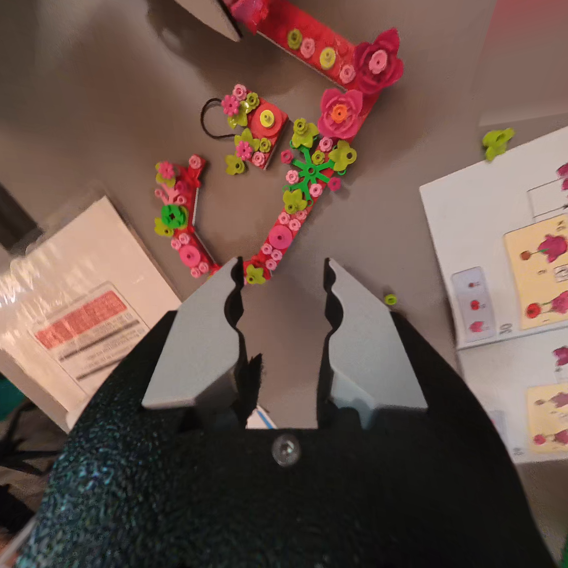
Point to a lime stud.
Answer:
(390,299)

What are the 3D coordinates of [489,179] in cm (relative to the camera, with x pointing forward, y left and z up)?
(14.0, -12.0, 6.1)

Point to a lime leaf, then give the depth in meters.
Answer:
(496, 143), 0.130 meters

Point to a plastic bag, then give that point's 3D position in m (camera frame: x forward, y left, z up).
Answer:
[77,292], at (0.211, 0.183, -0.007)

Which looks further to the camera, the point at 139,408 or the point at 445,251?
the point at 445,251

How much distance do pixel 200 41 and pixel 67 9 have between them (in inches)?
3.25

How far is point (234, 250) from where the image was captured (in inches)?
7.04

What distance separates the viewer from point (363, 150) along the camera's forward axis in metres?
0.144

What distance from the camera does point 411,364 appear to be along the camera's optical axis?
7.2 cm

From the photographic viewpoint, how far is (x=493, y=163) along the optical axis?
0.137 meters

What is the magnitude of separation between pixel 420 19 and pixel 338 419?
0.187 meters

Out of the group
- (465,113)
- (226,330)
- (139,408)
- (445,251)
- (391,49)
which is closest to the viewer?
(139,408)

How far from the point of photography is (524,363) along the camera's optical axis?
17.2 cm

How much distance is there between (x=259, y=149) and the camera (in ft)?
0.460

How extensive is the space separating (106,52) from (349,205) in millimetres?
177

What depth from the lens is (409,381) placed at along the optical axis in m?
0.067

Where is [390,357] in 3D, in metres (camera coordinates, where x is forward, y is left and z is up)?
(0.075, -0.033, -0.023)

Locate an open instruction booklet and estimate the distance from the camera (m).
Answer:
(491, 230), 0.147 m

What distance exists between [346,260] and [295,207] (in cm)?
5.4

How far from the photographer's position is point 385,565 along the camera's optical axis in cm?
3.7

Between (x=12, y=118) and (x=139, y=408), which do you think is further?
(x=12, y=118)
